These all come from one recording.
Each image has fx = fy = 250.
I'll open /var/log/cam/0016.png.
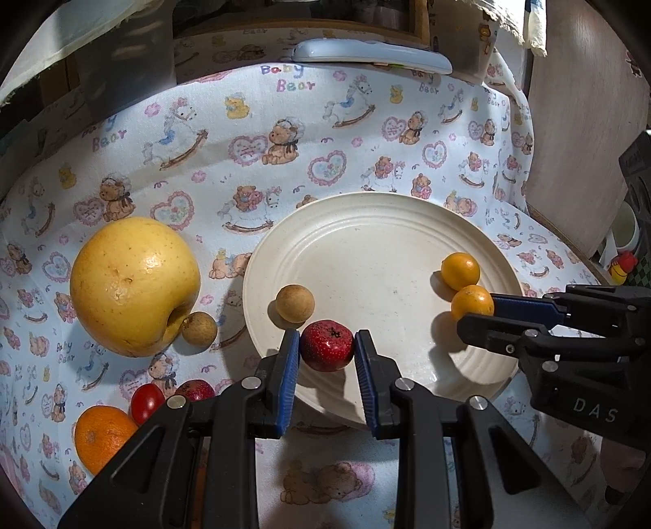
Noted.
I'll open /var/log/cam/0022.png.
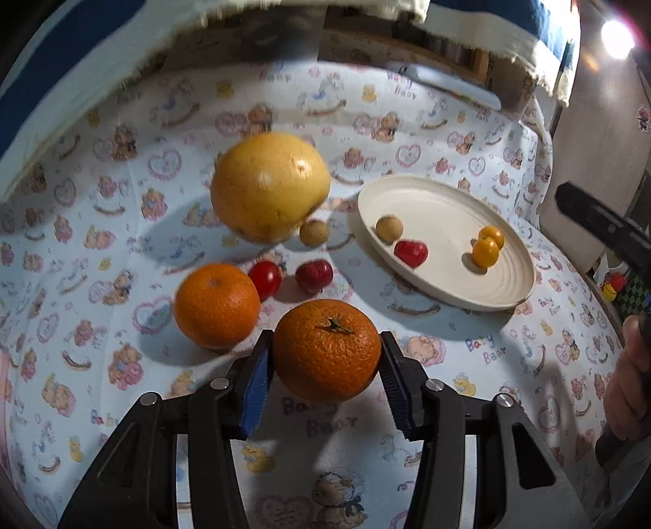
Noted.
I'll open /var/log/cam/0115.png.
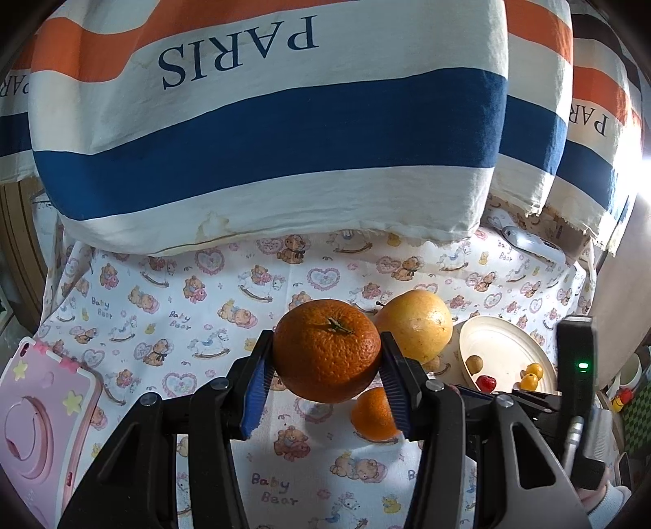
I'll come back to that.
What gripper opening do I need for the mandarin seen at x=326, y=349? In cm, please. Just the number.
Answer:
4.6
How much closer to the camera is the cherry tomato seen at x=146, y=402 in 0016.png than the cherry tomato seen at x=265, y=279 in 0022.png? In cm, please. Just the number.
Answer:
5.7
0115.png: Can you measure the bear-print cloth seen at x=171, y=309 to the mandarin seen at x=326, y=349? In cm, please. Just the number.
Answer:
26.1
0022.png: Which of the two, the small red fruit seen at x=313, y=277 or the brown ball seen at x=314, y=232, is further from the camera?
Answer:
brown ball
